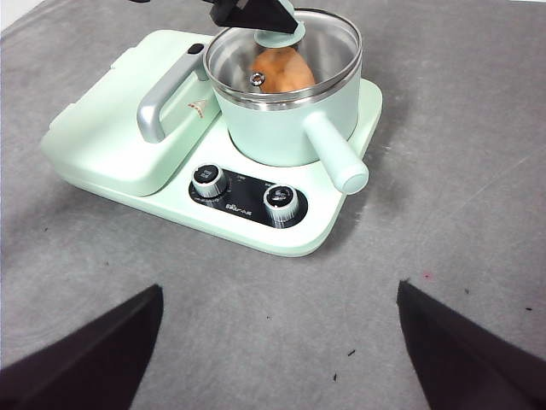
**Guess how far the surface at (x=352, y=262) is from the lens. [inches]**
15.8 inches

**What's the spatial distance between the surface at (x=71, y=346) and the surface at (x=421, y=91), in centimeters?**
54.3 centimeters

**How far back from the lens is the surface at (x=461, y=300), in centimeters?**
36.3 centimeters

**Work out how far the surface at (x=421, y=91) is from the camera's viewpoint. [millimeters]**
534 millimeters

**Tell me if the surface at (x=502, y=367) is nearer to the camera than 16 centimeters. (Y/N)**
Y

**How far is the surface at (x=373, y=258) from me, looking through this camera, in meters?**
0.400 meters

